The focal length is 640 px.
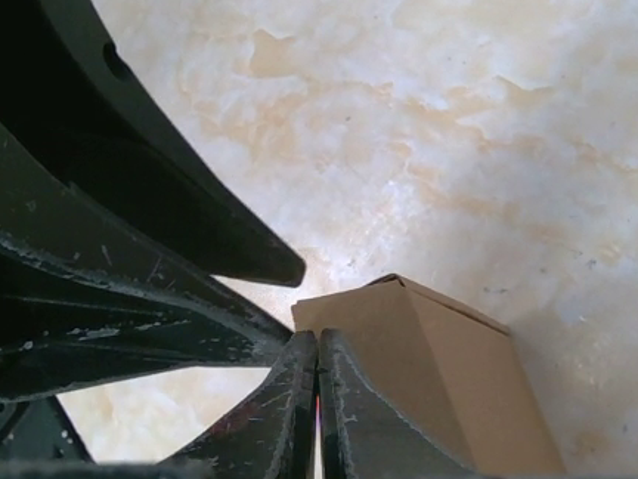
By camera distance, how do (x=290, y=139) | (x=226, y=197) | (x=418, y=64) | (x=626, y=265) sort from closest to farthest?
(x=226, y=197), (x=626, y=265), (x=418, y=64), (x=290, y=139)

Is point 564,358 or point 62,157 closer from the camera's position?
point 62,157

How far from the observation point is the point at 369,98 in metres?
0.333

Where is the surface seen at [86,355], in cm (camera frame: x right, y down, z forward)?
(-5.9, 2.9, 16.2)

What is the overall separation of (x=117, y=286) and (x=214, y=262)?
53 millimetres

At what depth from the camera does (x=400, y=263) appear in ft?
1.003

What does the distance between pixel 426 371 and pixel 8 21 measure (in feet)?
0.377

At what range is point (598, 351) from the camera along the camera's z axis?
256mm

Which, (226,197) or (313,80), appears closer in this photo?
(226,197)

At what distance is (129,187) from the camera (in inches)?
6.19

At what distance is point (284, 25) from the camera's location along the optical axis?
0.371 metres

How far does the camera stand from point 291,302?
33.0cm

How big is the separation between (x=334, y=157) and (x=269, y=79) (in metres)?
0.068

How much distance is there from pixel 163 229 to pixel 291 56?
0.723 feet

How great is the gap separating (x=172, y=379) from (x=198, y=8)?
0.229m

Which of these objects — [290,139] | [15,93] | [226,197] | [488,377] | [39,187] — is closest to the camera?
[39,187]

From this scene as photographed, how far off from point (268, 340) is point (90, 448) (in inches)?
10.44

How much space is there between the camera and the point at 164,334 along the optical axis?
0.155 meters

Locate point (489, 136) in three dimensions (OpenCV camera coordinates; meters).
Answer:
(0.080, -0.048, 0.298)

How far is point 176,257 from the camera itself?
0.471 feet

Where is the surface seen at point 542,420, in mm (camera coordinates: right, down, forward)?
(93, 75, 260)

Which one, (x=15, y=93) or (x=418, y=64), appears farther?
(x=418, y=64)

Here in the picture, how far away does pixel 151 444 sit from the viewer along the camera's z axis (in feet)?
1.162
